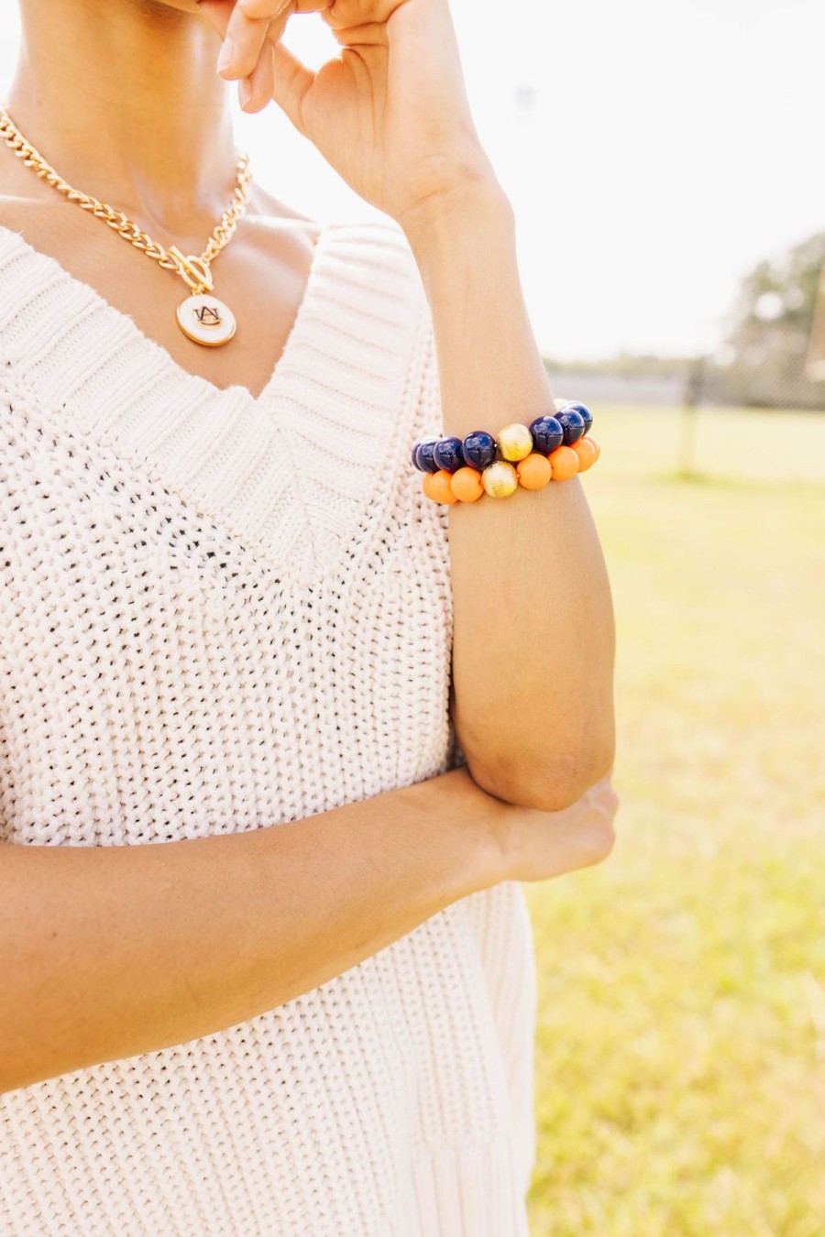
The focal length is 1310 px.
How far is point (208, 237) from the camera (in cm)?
64.5
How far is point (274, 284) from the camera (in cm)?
64.4
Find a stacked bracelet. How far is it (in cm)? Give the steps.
Pixel: (509, 456)
Edges: (424, 476), (595, 439)
Size in pixels = √((595 - 424)² + (476 - 439)²) = 175 px
Actual size ≈ 7.5 cm
Depth = focal length × actual size / size in pixels = 1310 × 7.5 / 175 = 56.1 cm
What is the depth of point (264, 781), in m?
0.551
